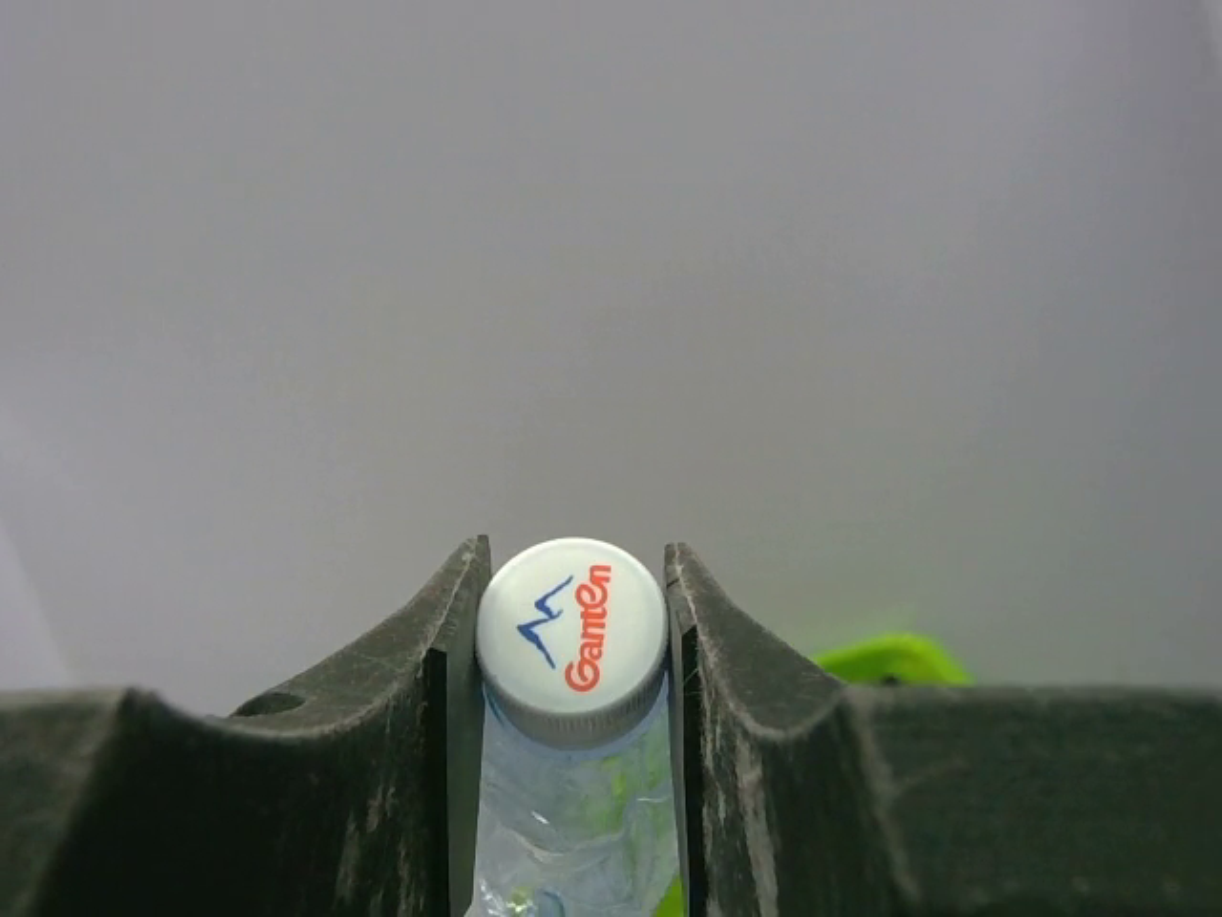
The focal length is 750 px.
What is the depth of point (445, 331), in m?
0.64
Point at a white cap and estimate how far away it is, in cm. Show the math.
Location: (569, 625)
Opposite edges: (571, 539), (571, 747)
Apparent size = 747 - 539 = 208 px
Physical size ~ 3.4 cm
Depth = focal length * physical size / apparent size = 750 * 3.4 / 208 = 12.3 cm
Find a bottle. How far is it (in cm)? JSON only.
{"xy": [579, 841], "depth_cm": 15.0}
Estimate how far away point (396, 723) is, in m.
0.07
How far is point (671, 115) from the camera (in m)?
0.58
